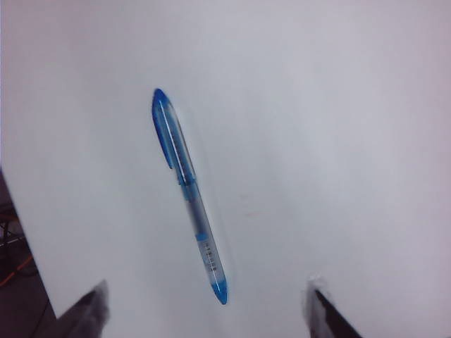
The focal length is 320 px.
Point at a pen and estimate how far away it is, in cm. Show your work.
Pixel: (189, 193)
Edge pixels: (155, 90), (226, 303)
Apparent size = √((226 − 155)² + (303 − 90)²) = 225 px
Physical size ≈ 15.5 cm
Depth = focal length × physical size ÷ apparent size = 320 × 15.5 ÷ 225 = 22.0 cm
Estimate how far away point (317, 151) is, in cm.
22.2
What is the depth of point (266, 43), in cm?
22.1
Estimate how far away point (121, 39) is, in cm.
22.5
